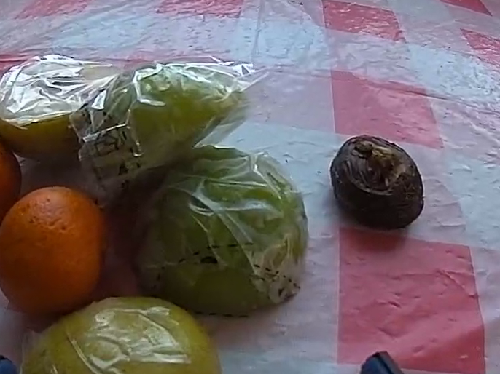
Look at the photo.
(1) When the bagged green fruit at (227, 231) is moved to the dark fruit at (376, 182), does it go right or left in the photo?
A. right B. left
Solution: A
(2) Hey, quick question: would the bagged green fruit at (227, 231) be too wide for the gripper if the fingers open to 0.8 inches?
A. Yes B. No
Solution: A
